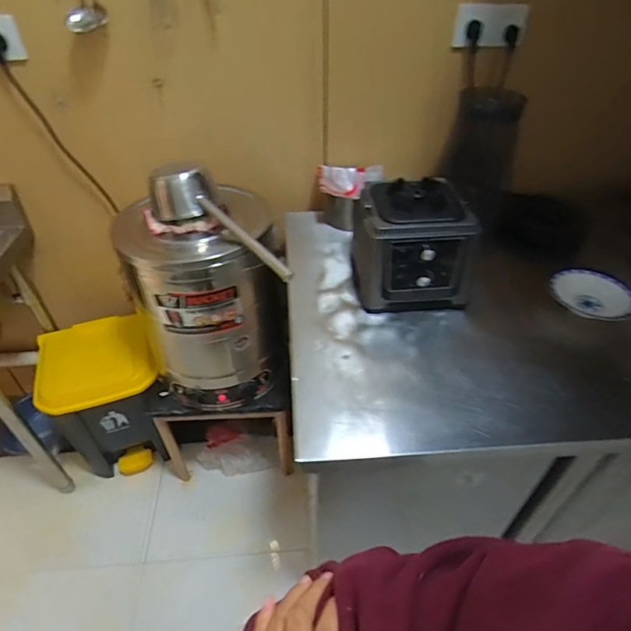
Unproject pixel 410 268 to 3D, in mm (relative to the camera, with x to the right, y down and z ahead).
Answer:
(193, -95, 892)

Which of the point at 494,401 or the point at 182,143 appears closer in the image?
the point at 494,401

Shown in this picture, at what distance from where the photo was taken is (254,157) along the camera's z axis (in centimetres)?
124.6

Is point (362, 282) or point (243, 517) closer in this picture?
point (362, 282)

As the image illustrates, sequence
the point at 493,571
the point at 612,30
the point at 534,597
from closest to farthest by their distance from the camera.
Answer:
the point at 534,597 → the point at 493,571 → the point at 612,30

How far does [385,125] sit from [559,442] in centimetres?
83.9

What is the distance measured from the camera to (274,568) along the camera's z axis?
1.273 metres

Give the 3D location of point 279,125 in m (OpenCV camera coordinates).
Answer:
(-0.098, -0.513, 1.196)

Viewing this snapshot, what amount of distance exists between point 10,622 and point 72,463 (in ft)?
1.407

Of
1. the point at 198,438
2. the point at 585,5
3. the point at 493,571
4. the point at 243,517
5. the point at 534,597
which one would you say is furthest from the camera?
the point at 198,438

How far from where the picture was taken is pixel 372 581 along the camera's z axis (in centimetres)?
27.4

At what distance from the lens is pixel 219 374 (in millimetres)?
1198

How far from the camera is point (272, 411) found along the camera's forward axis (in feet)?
4.002

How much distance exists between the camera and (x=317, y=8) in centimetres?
100.7

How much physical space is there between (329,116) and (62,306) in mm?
984

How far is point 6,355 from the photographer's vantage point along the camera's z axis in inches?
58.57

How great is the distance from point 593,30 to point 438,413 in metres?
0.652

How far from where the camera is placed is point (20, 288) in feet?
4.174

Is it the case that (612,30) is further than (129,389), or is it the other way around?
(129,389)

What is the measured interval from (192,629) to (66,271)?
107.3 cm

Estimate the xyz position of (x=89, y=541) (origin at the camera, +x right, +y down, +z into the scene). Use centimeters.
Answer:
(-65.5, 65.2, 127.8)

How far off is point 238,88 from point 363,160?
376 millimetres

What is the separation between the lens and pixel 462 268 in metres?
0.911
